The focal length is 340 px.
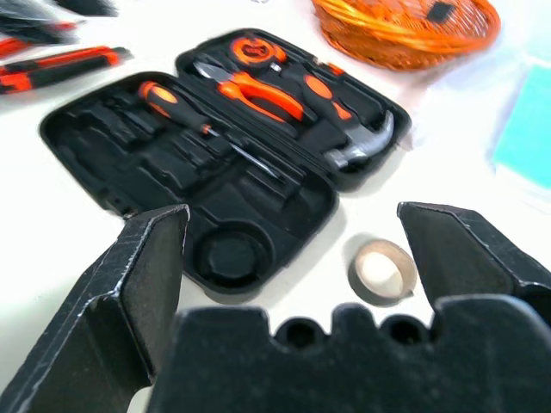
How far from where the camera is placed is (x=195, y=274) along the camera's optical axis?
0.22 metres

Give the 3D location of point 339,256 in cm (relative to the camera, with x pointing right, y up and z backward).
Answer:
(5.3, -4.1, -26.3)

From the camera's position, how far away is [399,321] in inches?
2.39

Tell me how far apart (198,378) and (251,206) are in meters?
0.21

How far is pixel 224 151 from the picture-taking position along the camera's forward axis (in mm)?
293

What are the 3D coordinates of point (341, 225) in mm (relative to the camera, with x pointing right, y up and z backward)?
(58, -18, -282)

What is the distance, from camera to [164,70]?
15.41 inches

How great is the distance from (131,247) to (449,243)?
0.07 metres

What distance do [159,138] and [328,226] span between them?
0.17 meters

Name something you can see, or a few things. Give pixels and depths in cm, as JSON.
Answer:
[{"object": "utility knife", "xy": [61, 66], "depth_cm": 34.1}]

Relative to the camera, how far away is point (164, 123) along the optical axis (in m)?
0.32

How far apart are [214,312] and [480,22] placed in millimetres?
524

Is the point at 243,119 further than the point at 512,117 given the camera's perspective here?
No

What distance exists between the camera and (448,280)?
3.22 inches

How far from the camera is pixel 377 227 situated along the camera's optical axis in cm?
28.5

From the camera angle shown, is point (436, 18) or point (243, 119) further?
point (436, 18)

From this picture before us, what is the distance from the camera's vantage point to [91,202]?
10.58 inches

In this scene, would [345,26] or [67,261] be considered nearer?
[67,261]
